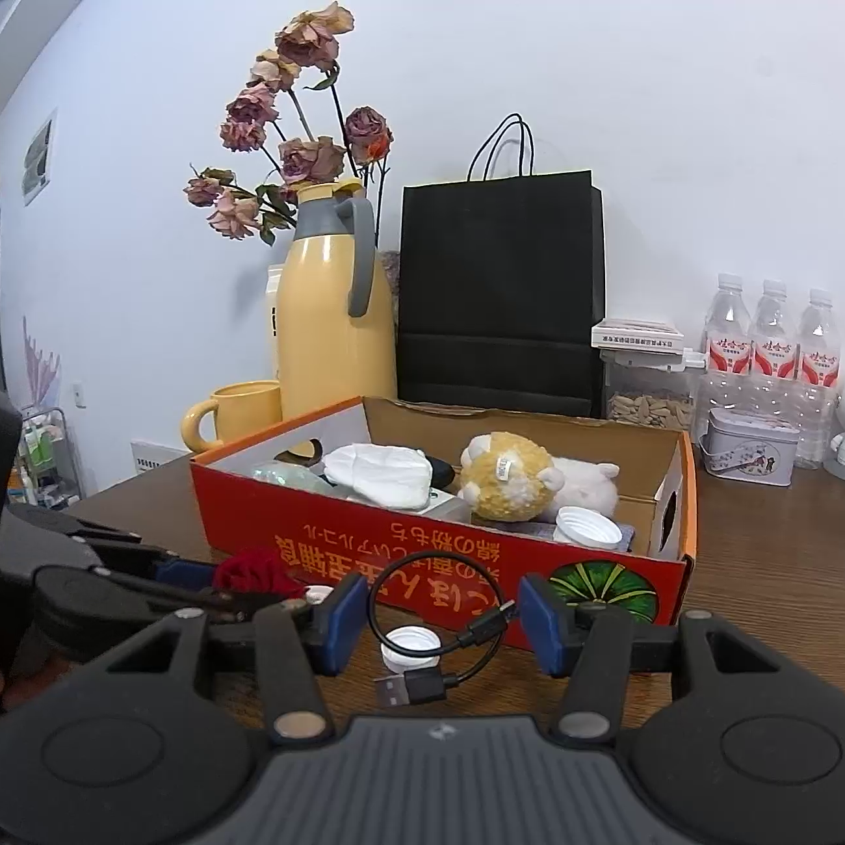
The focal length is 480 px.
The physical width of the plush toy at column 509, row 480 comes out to 61 mm.
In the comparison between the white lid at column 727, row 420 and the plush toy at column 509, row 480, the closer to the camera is the plush toy.
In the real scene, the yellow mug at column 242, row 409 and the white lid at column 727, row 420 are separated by 554 mm, point to point.
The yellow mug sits 539 mm from the camera.
